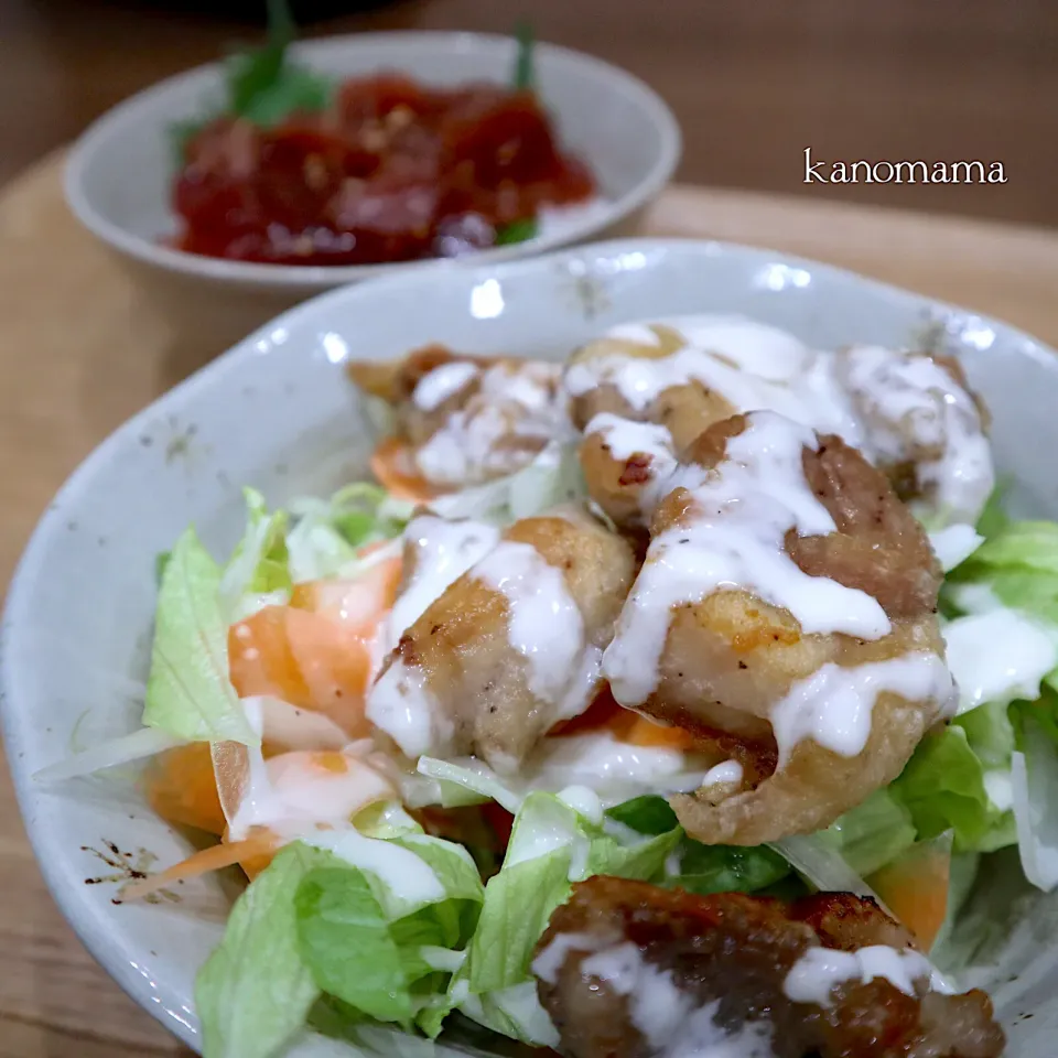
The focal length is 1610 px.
What distance is there between the carrot slice located at (206, 864) and the white ceramic bowl located at (564, 81)?
1: 13.0 cm
2: 25.2 cm
Answer:
2
How much distance separates the camera from the carrot slice located at (206, 864)?
1: 40.8 cm
2: 19.9 cm
Answer:
2
Has the fried chicken piece located at (772, 650) got more than 11 cm of space between it and the camera?
1: Yes
2: No
Answer:
1
how far the fried chicken piece located at (772, 650) from pixel (208, 436)
1: 10.4 cm
2: 5.0 cm
3: 2.4 cm
Answer:
1
What's the camera's distance to pixel (95, 713)?
1: 21.3 cm
2: 9.9 cm
Answer:
1
The white ceramic bowl located at (564, 81) — depth?
1: 39.5 cm
2: 24.2 cm
Answer:
1
Going by depth from the camera, is pixel (494, 346) the nearer one relative to pixel (860, 720)?
1: Yes
2: No
Answer:
2
